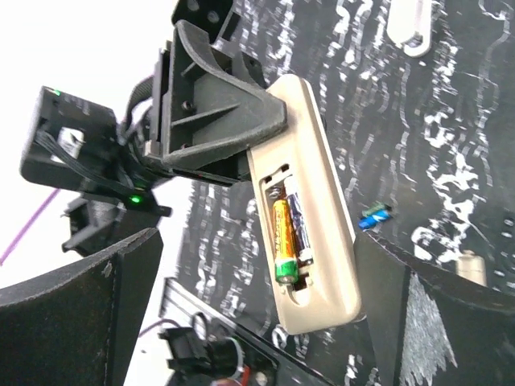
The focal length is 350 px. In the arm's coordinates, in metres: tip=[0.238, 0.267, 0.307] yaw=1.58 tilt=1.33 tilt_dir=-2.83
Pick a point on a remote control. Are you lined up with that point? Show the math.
Remote control: pixel (328, 233)
Spot straight below the gripper: (290, 242)
Error right in the picture: about 0.016 m
Error up in the picture: about 0.003 m
Picture right, in the arm's axes = (cos(yaw), sin(yaw)) = (cos(1.58), sin(1.58)) = (-0.009, 1.000)
Picture up, in the arm's axes = (-sin(yaw), cos(yaw)) = (-1.000, -0.009)
Move = error right * picture right + error up * picture up = 0.016 * (-0.009, 1.000) + 0.003 * (-1.000, -0.009) = (-0.003, 0.016) m
New position = tip + move = (0.238, 0.267) + (-0.003, 0.016) = (0.235, 0.283) m
Length of the move = sqrt((-0.003)^2 + 0.016^2) = 0.016 m
Lined up (within 0.02 m)? 0.016 < 0.02, so yes
